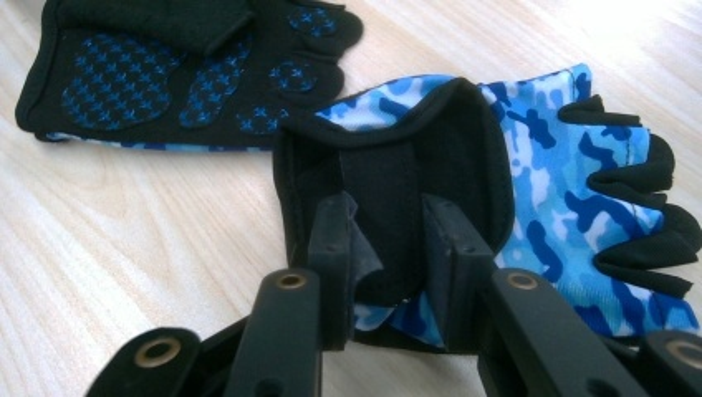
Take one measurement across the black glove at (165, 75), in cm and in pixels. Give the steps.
Real size ≈ 12.3 cm
Edge pixels: (28, 75), (343, 75)
Size in the image = 343 - 28 = 315 px
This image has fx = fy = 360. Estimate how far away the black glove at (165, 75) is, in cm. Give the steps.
Distance = focal length · real size / size in the image = 360 · 12.3 / 315 = 14.1 cm
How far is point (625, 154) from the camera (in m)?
0.094
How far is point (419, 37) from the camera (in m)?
0.143
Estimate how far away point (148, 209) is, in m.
0.128
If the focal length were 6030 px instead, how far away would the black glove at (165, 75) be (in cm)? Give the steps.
Distance = focal length · real size / size in the image = 6030 · 12.3 / 315 = 235.5 cm
